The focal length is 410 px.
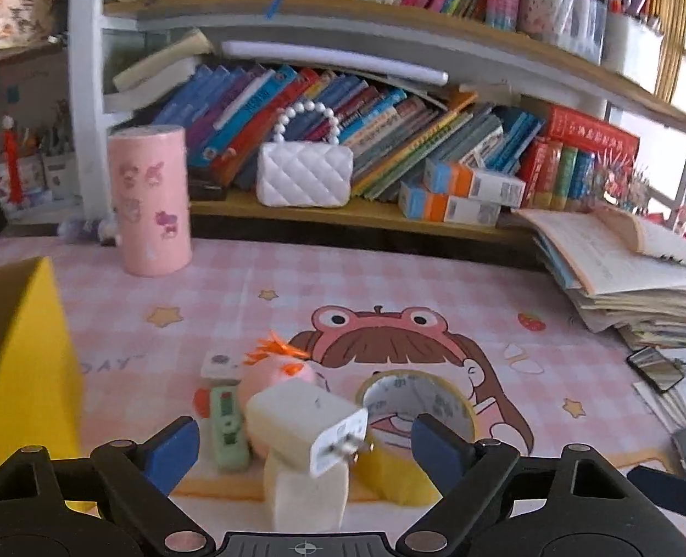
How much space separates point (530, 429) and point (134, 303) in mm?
394

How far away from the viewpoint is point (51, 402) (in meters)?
0.19

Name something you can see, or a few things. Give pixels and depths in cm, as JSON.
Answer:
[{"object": "boxy white charger", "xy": [306, 427], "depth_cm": 18.5}]

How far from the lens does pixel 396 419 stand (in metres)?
0.30

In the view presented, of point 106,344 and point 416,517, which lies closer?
point 416,517

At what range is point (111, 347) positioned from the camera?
0.32 m

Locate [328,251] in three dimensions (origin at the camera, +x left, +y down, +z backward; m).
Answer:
(0.019, -0.036, -0.530)

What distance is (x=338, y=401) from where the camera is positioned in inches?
8.21

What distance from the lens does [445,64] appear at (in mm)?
596

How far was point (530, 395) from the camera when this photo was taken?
1.107 feet

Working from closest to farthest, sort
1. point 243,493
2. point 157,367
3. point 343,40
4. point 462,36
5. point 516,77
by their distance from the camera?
point 243,493, point 157,367, point 462,36, point 343,40, point 516,77

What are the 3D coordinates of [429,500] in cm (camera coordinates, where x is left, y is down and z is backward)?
(-5.8, 14.0, -23.0)

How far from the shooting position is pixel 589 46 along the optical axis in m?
0.42

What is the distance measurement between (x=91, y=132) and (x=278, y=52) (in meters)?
0.26

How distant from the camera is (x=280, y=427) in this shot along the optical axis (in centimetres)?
19.1

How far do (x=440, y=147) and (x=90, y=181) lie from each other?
1.633ft

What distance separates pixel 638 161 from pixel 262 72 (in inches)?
26.65

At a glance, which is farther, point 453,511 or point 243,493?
point 243,493
